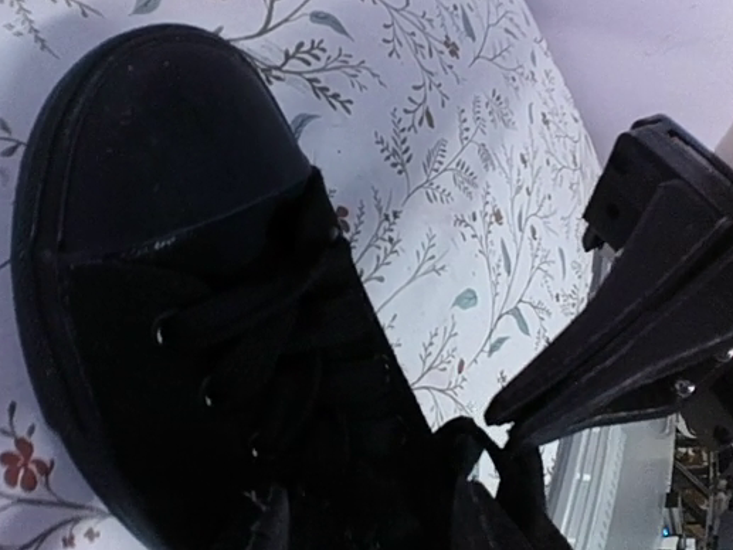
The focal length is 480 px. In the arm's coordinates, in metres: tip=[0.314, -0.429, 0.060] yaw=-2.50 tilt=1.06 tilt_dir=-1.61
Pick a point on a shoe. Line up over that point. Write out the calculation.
Shoe: at (221, 387)
Spot straight below the gripper: (352, 498)
Offset right in the picture ≈ -0.026 m
Offset up in the picture ≈ 0.023 m
Picture right, in the arm's axes = (cos(yaw), sin(yaw)) = (cos(-2.50), sin(-2.50)) = (-0.801, -0.598)
Picture up, in the arm's axes = (-sin(yaw), cos(yaw)) = (0.598, -0.801)
Move = offset right × picture right + offset up × picture up = -0.026 × (-0.801, -0.598) + 0.023 × (0.598, -0.801) = (0.035, -0.003) m
New position = tip + move = (0.314, -0.429) + (0.035, -0.003) = (0.349, -0.432) m
Distance to move = √(0.035² + (-0.003)²) = 0.035 m
Already lined up (within 0.02 m)? 0.035 ≥ 0.02, so no
